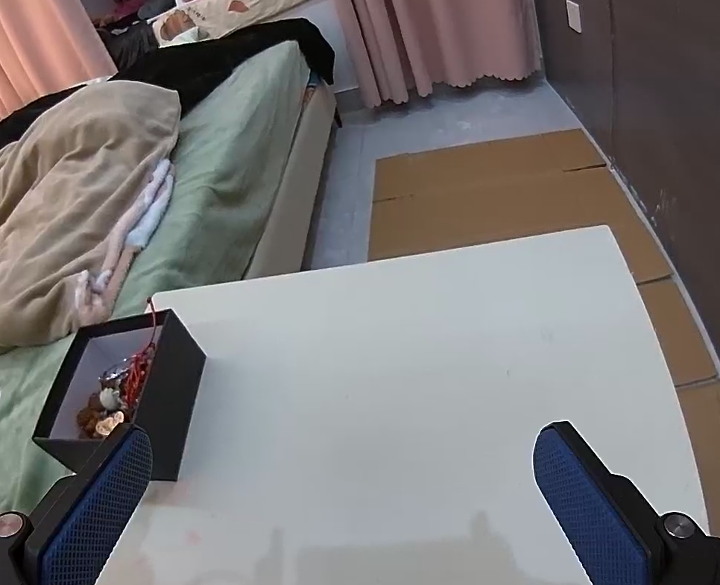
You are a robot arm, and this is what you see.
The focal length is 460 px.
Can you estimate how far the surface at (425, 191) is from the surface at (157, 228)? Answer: 82.7 cm.
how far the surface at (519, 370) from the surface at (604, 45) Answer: 105.4 cm.
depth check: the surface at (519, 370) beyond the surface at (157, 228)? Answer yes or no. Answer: No.
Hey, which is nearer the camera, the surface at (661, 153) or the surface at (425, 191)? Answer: The surface at (661, 153).
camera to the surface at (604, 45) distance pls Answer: 91.2 cm.
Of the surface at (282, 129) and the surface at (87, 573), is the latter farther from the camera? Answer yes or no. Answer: No.
